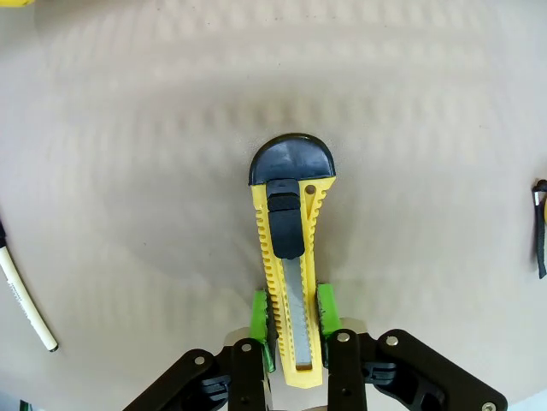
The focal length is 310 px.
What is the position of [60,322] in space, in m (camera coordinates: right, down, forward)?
(-0.152, 0.082, 0.175)

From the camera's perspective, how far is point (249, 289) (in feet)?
0.516

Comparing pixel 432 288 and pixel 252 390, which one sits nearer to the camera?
pixel 252 390

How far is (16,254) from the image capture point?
0.162 m

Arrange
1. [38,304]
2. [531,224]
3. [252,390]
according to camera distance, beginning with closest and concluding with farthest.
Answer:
[252,390]
[531,224]
[38,304]

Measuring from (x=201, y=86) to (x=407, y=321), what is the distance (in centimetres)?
16.6

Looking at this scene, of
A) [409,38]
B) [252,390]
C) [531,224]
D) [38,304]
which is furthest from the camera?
[38,304]

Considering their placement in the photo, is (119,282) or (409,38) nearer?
(409,38)

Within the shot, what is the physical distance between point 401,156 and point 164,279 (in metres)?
0.136

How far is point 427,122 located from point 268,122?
2.95 inches

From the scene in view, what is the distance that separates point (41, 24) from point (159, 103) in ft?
0.331

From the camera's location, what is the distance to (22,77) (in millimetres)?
129

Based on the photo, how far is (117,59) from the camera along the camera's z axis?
0.127 m

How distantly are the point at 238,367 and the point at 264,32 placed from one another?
0.133 metres

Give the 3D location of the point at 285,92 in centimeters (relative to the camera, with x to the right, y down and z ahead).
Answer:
(0.6, -5.0, 12.9)

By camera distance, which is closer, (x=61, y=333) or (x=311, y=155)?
(x=311, y=155)

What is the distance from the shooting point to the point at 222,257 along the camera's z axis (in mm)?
153

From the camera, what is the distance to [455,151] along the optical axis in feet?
0.434

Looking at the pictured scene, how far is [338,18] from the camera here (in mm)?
118

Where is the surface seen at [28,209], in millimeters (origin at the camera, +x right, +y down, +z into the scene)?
(-153, 1, 152)

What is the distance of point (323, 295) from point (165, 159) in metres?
0.096

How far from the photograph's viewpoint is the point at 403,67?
0.403ft

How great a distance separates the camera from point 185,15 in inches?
4.74
